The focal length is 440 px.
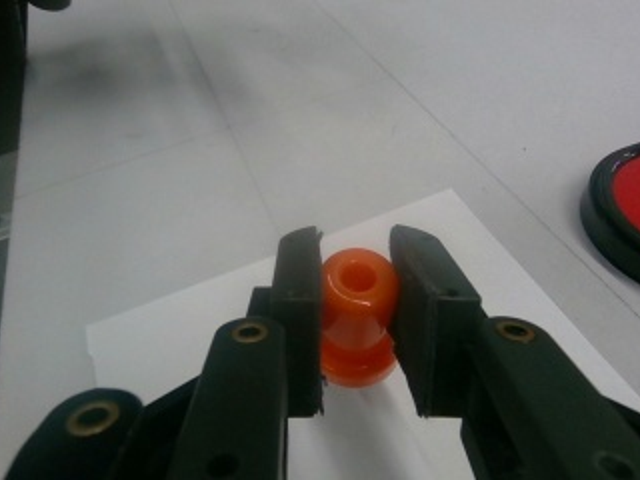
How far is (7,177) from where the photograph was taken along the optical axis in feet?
4.097

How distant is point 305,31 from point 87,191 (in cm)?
16.9

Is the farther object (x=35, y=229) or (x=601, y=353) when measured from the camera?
(x=35, y=229)

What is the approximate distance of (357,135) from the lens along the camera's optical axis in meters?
0.209

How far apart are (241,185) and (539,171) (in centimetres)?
12.8

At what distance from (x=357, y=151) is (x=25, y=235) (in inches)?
5.95

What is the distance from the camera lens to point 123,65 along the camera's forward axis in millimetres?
275

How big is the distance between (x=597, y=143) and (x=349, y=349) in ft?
0.541

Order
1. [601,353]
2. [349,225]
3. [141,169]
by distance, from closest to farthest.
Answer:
1. [601,353]
2. [349,225]
3. [141,169]

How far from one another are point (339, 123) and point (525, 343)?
172 mm

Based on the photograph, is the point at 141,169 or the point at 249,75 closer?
the point at 141,169

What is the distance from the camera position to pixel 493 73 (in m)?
0.230

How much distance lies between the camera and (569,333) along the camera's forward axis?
0.136 metres

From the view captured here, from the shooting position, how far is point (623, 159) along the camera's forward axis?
0.163m

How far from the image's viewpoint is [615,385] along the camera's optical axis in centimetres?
12.5

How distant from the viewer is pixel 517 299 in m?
0.145

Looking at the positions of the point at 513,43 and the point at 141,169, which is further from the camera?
the point at 513,43

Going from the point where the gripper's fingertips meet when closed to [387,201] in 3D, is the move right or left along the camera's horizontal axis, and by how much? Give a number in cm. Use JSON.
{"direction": "right", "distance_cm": 2.0}

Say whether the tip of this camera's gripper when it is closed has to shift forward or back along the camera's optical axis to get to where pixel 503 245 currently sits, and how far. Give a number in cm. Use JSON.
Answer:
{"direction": "forward", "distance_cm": 4.7}

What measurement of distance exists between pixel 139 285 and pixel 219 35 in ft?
0.646

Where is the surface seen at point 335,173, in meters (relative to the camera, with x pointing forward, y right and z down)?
(0.193, 0.007, -0.030)

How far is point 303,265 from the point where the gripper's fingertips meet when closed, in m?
0.035

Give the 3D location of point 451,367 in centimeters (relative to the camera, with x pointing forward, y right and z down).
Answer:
(6.9, 2.1, 2.0)

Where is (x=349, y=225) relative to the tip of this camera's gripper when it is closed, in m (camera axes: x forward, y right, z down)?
(0.061, 0.003, -0.012)

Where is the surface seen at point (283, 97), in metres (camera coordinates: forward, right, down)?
(0.235, -0.020, -0.077)

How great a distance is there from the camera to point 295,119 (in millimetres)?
222

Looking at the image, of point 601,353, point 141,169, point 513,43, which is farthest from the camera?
point 513,43
